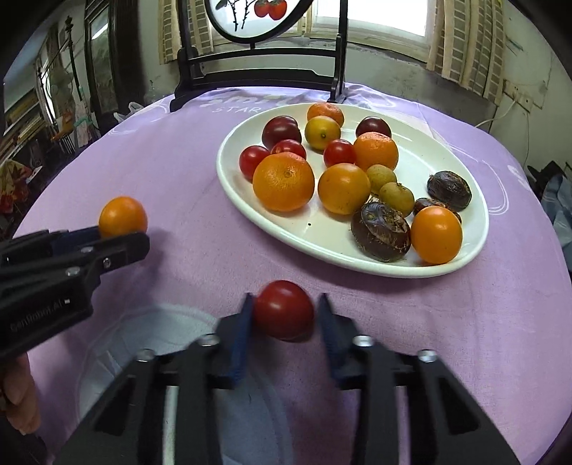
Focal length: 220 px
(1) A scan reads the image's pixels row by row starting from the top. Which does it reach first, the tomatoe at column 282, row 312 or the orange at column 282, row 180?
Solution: The orange.
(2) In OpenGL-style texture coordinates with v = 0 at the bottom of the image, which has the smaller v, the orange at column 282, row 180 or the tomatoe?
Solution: The tomatoe.
